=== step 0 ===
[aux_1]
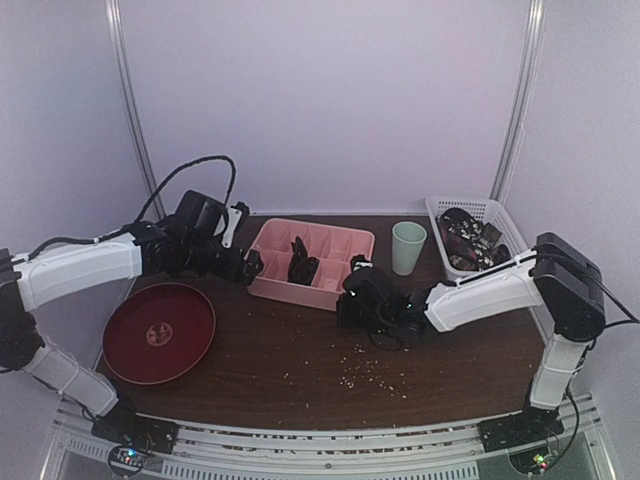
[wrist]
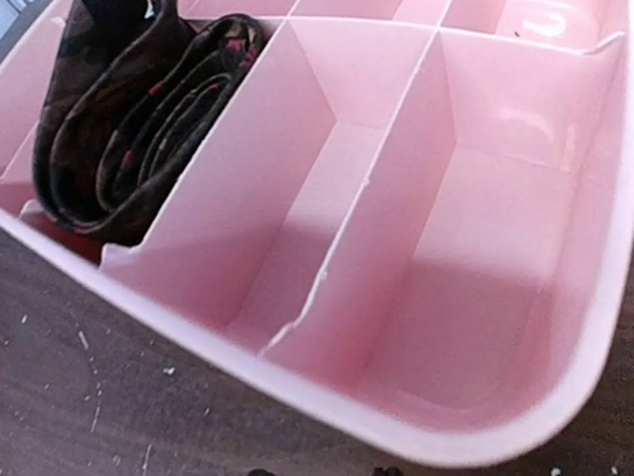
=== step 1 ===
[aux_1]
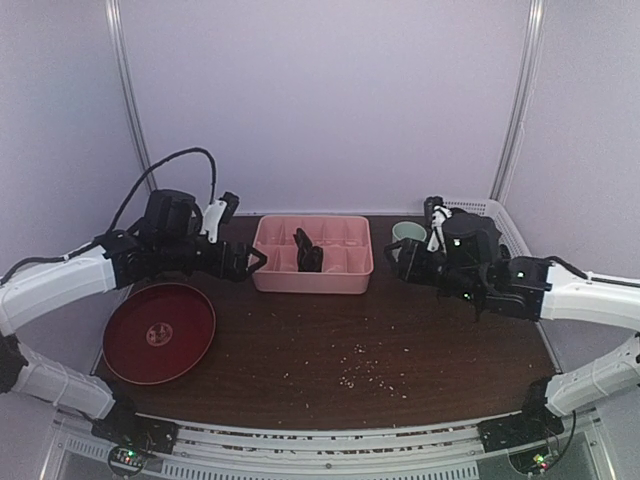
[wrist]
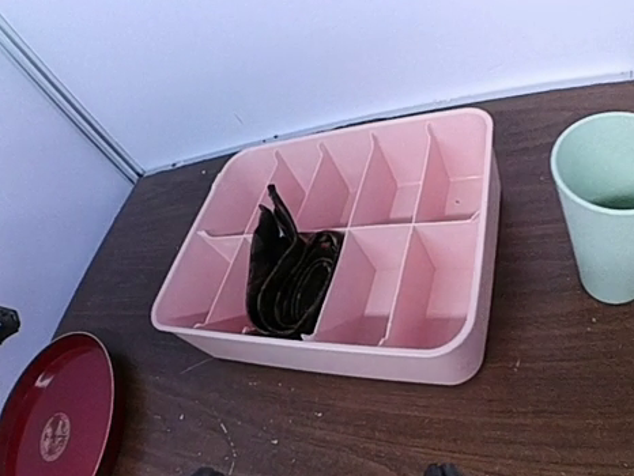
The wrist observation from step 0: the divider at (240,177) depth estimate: 0.162 meters
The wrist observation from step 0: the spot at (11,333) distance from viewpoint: 0.238 meters
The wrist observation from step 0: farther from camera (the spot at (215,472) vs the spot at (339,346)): The spot at (215,472)
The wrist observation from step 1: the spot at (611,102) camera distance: 0.420 meters
